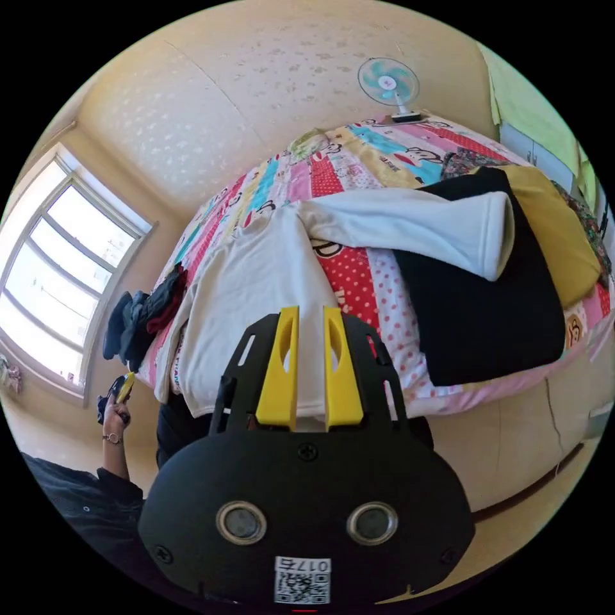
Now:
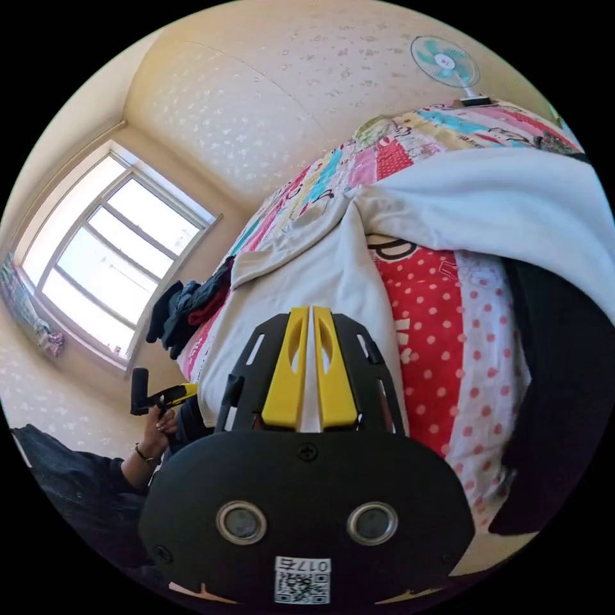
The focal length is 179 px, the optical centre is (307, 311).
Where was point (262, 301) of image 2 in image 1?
[229, 296]
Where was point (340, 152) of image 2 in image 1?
[276, 163]
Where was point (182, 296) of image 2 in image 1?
[134, 307]
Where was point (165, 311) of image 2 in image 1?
[120, 324]
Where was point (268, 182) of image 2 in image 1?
[205, 189]
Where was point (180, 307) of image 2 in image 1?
[135, 317]
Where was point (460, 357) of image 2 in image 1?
[372, 301]
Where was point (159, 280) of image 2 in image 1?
[99, 296]
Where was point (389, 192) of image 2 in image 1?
[323, 208]
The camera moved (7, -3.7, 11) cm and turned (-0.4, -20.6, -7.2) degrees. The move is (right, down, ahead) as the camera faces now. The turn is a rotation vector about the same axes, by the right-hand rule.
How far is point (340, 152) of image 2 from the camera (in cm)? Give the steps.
Same point in image 1: (276, 163)
Lens distortion: too large to triangulate
Depth ≈ 88.4 cm
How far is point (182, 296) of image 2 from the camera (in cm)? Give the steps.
Same point in image 1: (134, 307)
Lens distortion: too large to triangulate
Depth ≈ 78.0 cm
